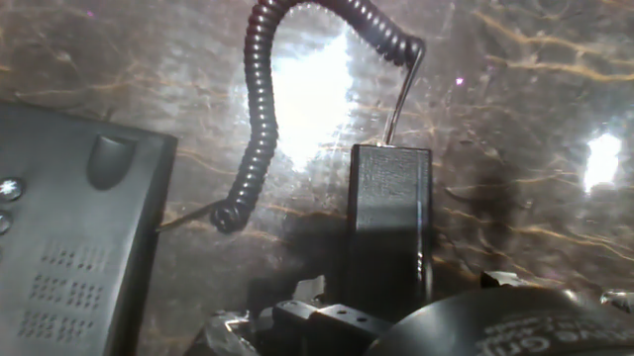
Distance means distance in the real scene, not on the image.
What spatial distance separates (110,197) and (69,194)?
0.020m

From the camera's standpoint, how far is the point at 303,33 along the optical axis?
26.6cm

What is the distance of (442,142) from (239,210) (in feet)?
0.416

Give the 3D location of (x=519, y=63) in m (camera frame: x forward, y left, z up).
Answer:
(0.272, -0.118, 0.071)

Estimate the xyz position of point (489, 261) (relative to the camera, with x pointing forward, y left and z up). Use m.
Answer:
(0.274, -0.101, -0.049)

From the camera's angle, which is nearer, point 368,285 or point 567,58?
point 368,285

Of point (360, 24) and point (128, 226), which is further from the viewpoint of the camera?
point (360, 24)

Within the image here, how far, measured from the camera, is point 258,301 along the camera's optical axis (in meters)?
0.267

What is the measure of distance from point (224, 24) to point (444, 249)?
18.8 centimetres

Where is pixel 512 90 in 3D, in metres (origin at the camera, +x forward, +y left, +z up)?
(0.272, -0.114, 0.055)

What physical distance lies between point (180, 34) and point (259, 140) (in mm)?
79

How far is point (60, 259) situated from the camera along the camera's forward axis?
226 millimetres

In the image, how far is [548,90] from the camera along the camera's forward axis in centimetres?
27.3

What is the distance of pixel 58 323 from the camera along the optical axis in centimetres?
22.0

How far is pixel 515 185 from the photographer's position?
0.274 m

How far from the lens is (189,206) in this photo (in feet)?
0.868

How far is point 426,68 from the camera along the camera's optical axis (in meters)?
0.270

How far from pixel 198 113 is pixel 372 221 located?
0.120m

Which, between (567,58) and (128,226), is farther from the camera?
(567,58)

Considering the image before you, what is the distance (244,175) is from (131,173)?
0.060 metres

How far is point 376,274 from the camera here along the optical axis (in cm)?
23.9
